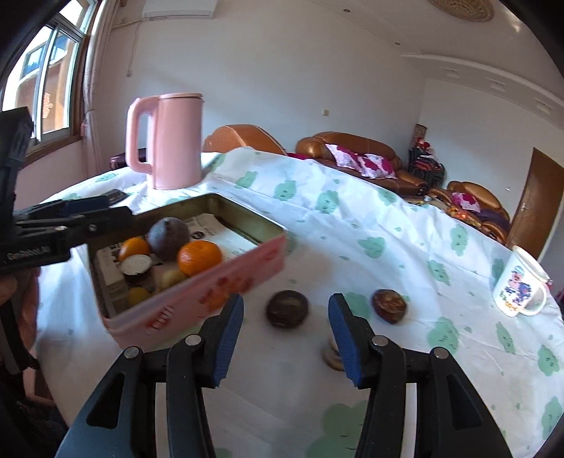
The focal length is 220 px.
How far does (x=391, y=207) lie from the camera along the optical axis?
373 mm

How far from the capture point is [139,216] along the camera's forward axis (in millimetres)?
227

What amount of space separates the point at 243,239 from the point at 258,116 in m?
2.467

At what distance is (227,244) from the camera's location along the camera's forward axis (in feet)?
0.892

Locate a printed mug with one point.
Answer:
(520, 291)

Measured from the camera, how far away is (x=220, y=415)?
10.6 cm

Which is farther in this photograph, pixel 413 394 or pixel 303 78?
pixel 303 78

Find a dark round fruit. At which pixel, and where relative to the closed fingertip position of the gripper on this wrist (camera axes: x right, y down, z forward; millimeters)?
(287, 308), offset (1, 18, 45)

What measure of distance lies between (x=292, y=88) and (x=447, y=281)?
2.767 m

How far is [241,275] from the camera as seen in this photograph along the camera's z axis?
0.193 meters

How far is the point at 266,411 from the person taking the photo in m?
0.115

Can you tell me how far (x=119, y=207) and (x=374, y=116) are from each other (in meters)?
3.832

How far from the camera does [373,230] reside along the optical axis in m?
0.363

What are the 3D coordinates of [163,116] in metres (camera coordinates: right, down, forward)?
(-0.248, -0.258, 0.333)

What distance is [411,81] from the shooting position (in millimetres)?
2787

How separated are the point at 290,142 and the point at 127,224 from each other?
279.4cm

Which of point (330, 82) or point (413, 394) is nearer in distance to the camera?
point (413, 394)

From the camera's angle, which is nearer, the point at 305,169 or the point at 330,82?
the point at 305,169

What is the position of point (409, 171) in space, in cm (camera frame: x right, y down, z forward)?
(238.7, -137.4, 350.9)
